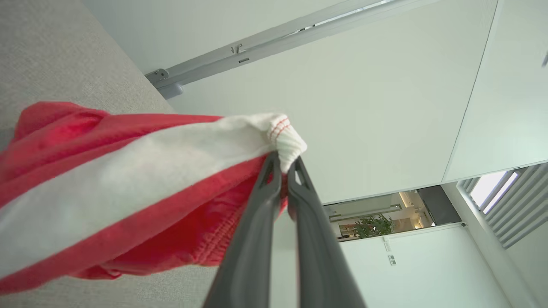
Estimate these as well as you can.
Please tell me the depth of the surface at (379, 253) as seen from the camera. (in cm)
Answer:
283.1
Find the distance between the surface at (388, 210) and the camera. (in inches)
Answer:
145.5
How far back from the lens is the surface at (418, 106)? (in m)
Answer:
0.753
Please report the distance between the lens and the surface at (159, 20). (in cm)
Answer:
57.2
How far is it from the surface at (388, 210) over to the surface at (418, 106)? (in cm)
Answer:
356.0
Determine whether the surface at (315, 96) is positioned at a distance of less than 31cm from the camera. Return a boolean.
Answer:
False
